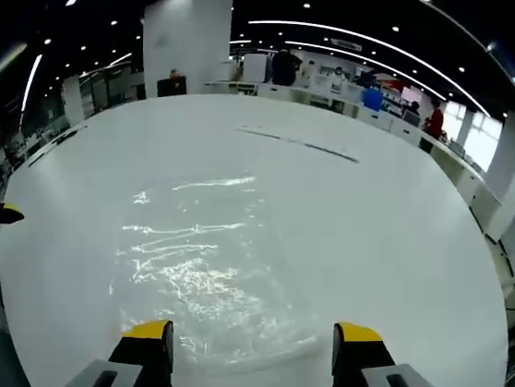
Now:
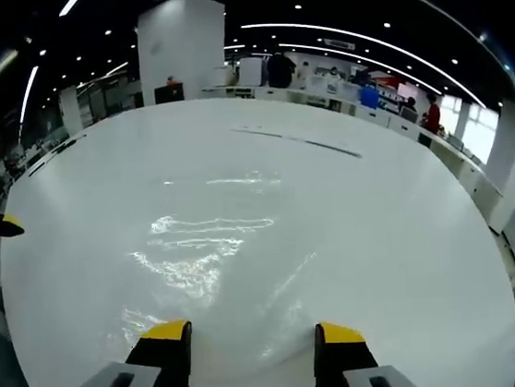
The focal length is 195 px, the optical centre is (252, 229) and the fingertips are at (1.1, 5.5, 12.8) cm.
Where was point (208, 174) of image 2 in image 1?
[206, 172]
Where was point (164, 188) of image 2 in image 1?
[163, 186]
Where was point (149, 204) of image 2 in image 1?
[148, 201]
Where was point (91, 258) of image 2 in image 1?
[91, 252]
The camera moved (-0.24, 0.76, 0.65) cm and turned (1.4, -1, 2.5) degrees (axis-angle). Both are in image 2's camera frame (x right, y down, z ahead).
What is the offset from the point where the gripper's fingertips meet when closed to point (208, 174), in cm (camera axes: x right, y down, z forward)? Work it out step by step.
In image 1: (206, 172)
Lens distortion: small
Without the rotation = (206, 172) rotated by (-1.4, 1, -2.5) degrees = (208, 179)
Disparity in y = 179 − 174 = 5 px, too small to triangulate
Estimated depth ≈ 26.2 cm
Right of the camera ≈ -6.2 cm
Down from the camera ≈ -7.8 cm
Offset = (right, down, depth) − fingertips = (-6.2, -7.8, 26.2) − (1.1, 5.5, 12.8) = (-7.3, -13.3, 13.4) cm
Is that point where the fingertips would close? no
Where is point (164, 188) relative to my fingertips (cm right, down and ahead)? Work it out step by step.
In image 1: (163, 186)
Lens distortion: small
Without the rotation = (163, 186) rotated by (-1.4, 1, -2.5) degrees = (166, 195)
Disparity in y = 195 − 188 = 7 px, too small to triangulate
Estimated depth ≈ 23.8 cm
Right of the camera ≈ -11.7 cm
Down from the camera ≈ -5.4 cm
Offset = (right, down, depth) − fingertips = (-11.7, -5.4, 23.8) − (1.1, 5.5, 12.8) = (-12.8, -10.9, 11.0) cm
Is that point where the fingertips would close? no
